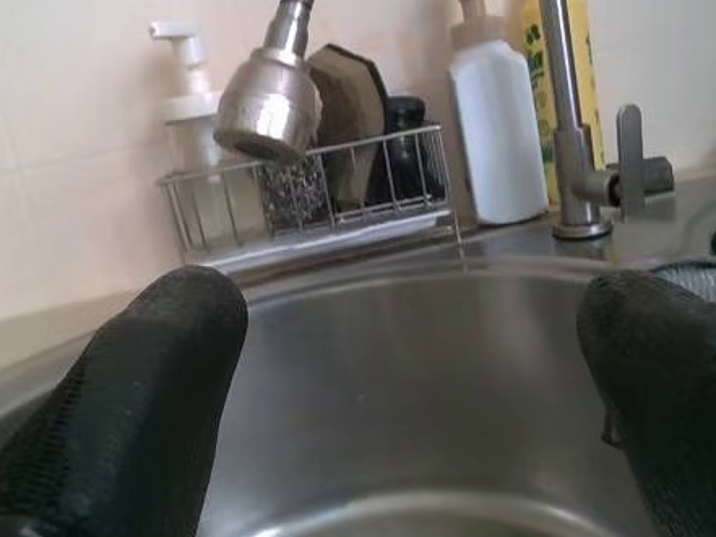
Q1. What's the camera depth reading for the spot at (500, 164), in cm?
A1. Looks like 46.9 cm.

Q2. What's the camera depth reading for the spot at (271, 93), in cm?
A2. Looks like 25.9 cm.

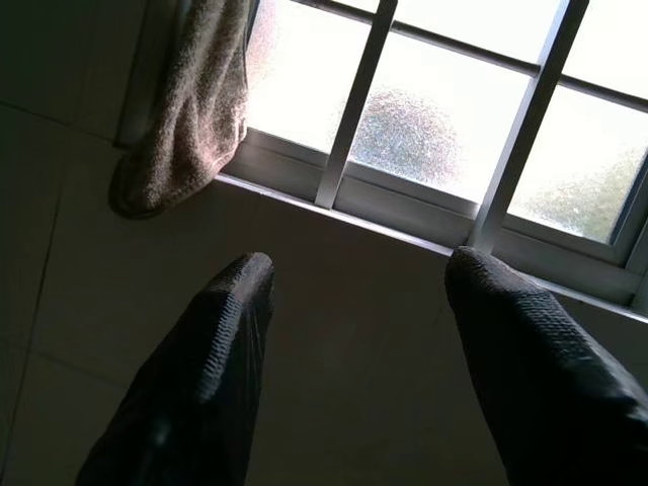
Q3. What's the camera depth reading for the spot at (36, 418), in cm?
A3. Looks like 44.1 cm.

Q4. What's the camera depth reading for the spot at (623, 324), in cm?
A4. Looks like 36.4 cm.

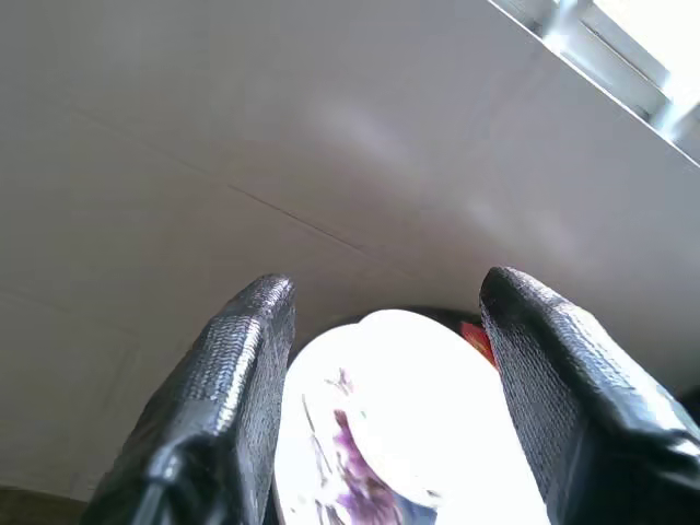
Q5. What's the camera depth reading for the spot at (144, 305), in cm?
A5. Looks like 50.9 cm.

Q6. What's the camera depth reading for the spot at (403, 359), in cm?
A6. Looks like 31.5 cm.

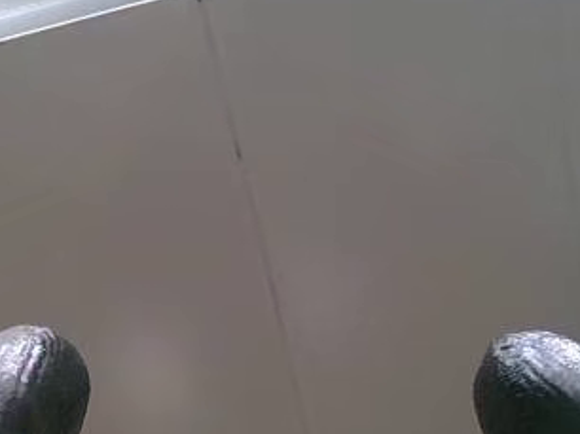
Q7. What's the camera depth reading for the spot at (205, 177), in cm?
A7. Looks like 30.8 cm.

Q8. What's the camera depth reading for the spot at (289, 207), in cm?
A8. Looks like 32.2 cm.

